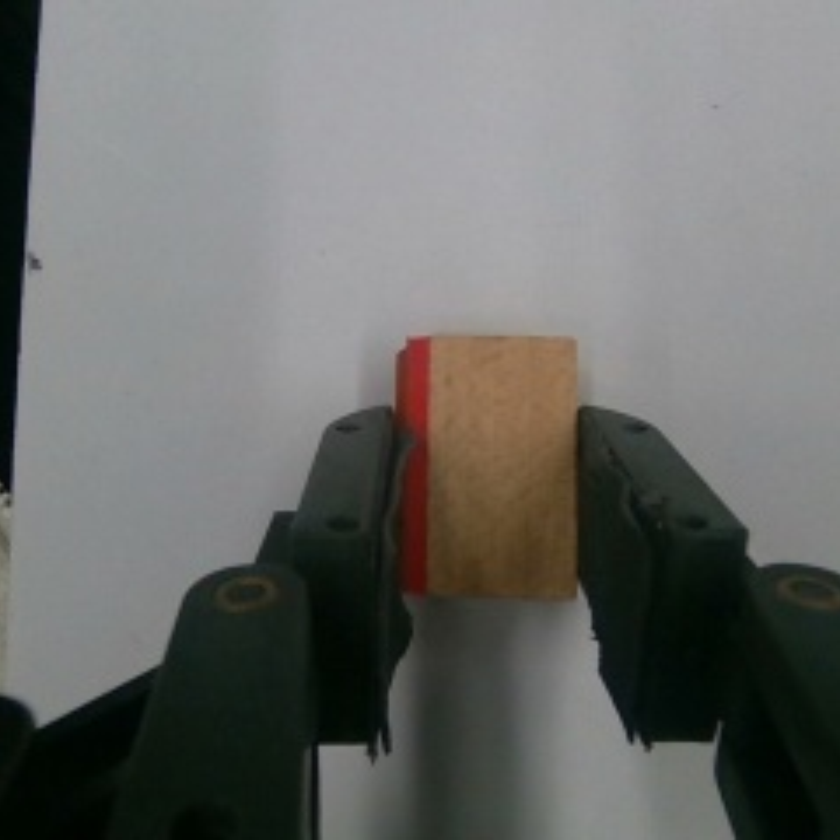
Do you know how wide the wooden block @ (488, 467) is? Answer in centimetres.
The wooden block @ (488, 467) has a width of 2.0 cm.

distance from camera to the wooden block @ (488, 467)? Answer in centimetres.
The wooden block @ (488, 467) lies at roughly 8.7 cm from the camera.

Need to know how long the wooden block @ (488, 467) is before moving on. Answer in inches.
The estimated length of the wooden block @ (488, 467) is 1.2 in.

